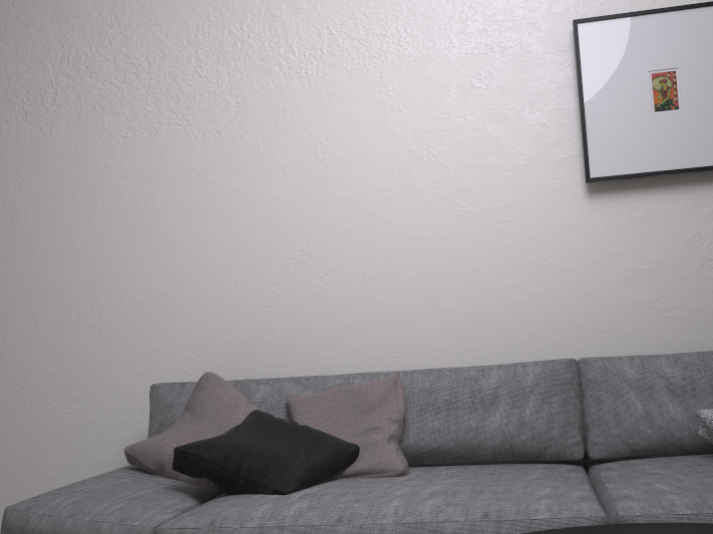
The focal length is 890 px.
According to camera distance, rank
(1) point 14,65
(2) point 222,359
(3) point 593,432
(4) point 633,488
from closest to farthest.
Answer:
1. (4) point 633,488
2. (3) point 593,432
3. (2) point 222,359
4. (1) point 14,65

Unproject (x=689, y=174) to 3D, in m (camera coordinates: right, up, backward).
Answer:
(1.16, 0.32, -3.11)

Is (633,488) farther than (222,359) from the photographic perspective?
No

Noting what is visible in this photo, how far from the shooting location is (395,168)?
330cm

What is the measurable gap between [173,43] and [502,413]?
1.91 meters

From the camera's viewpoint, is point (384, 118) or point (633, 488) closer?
point (633, 488)

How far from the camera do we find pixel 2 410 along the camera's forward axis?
11.6ft

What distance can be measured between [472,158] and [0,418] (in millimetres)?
2117

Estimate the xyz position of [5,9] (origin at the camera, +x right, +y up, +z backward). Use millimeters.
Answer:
(-1423, 1042, -3634)

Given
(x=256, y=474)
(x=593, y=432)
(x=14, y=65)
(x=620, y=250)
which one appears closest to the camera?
(x=256, y=474)

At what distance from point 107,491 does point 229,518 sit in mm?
450

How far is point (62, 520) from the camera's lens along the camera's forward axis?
222cm

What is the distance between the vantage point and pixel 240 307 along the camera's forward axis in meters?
3.37

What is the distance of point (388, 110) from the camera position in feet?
10.9

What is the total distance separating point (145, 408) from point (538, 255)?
5.23 ft

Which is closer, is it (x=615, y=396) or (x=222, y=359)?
(x=615, y=396)

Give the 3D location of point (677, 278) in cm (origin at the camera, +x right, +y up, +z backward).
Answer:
(111, -4, -309)

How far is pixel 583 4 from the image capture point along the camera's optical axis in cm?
322

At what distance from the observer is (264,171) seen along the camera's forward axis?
11.1 ft

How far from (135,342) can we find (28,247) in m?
0.59

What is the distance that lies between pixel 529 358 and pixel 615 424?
489 millimetres

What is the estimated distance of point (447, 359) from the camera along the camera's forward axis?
127 inches

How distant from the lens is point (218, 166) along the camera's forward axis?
3.43 metres
